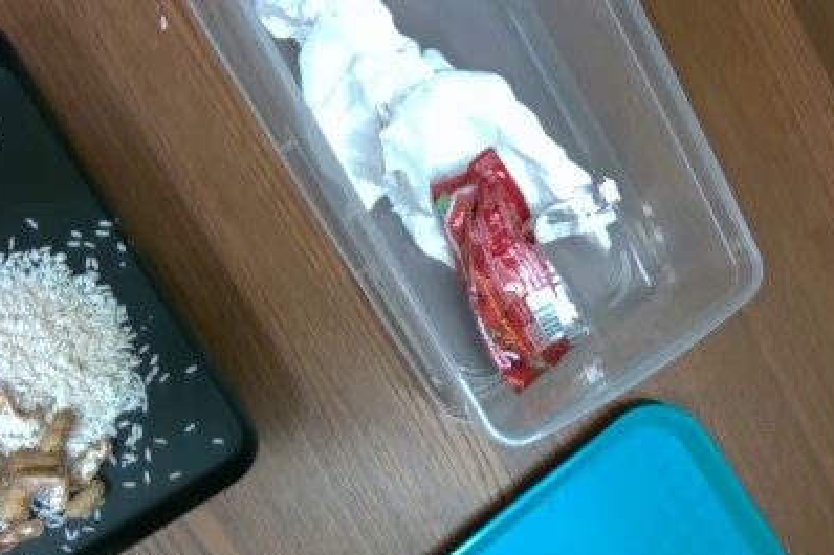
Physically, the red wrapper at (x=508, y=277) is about 12.4 centimetres in length.
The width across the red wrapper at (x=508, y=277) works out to 5.1 centimetres.
